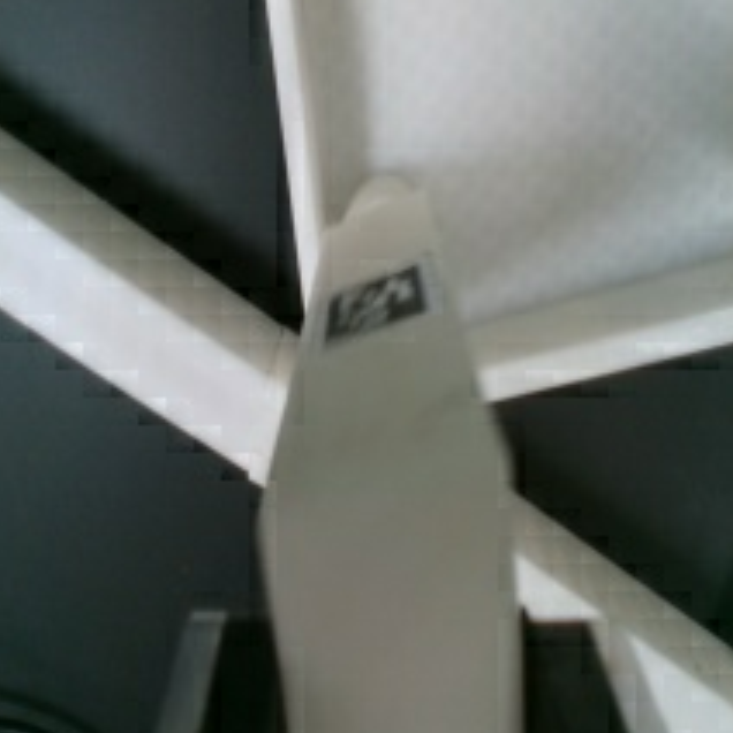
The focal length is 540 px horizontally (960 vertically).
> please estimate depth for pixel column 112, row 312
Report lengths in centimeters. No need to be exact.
17 cm
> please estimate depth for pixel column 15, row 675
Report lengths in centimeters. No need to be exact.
23 cm
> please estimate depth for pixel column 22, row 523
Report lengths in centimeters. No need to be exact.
22 cm
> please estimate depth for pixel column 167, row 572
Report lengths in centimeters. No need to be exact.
22 cm
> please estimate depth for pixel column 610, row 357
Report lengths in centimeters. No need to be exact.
19 cm
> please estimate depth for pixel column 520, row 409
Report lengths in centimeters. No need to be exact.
20 cm
